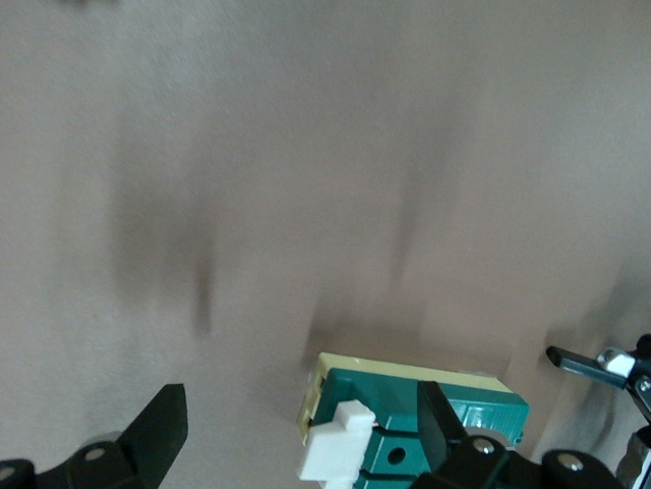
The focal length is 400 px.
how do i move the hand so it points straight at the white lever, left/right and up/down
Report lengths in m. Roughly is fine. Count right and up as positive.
0.02, -0.02
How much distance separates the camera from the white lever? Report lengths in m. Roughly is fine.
0.16
